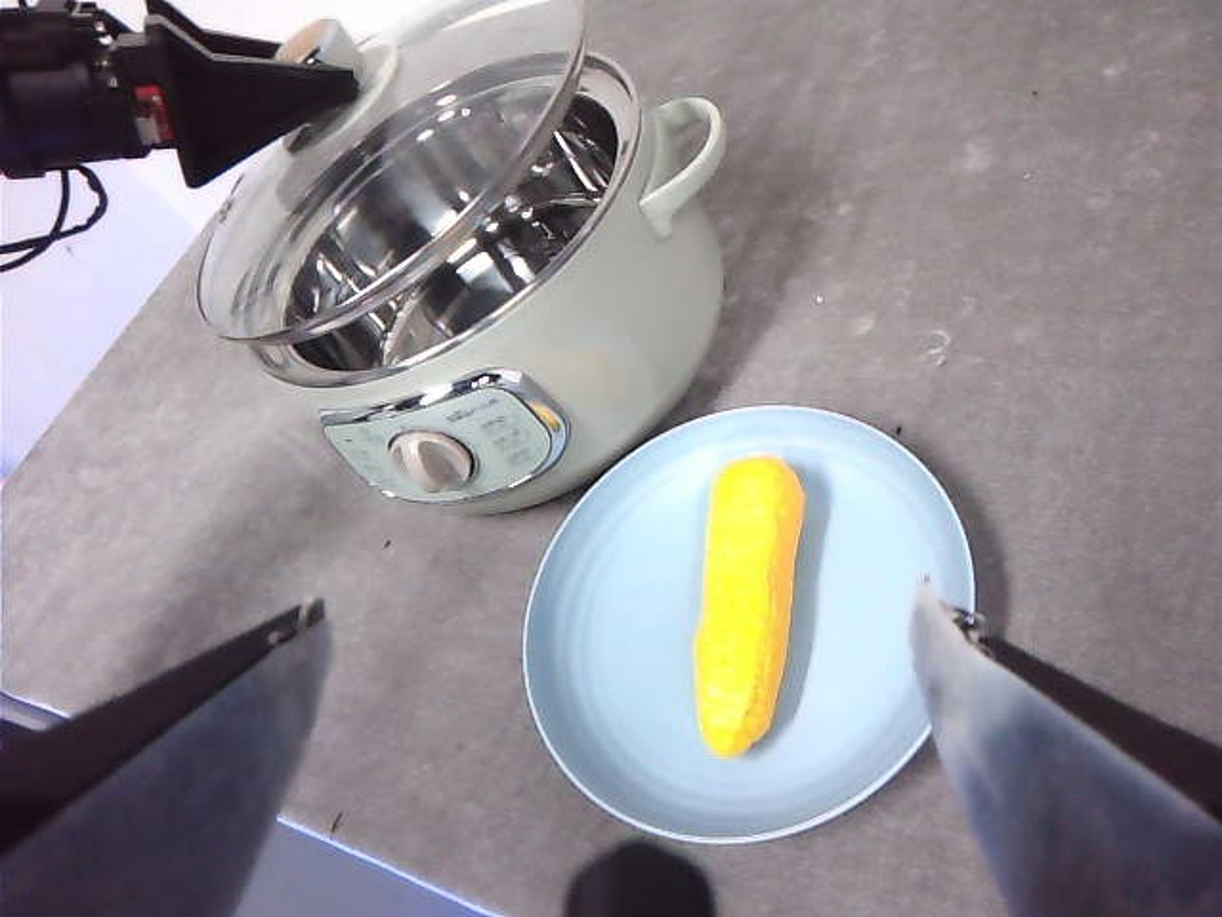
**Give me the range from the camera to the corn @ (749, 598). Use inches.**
14 inches

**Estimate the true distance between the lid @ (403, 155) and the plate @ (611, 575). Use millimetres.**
275 millimetres

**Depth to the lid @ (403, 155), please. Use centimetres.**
50 centimetres

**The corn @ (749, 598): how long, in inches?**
5 inches

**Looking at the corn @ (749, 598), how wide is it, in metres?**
0.04 metres

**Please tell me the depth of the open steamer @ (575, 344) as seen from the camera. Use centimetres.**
39 centimetres

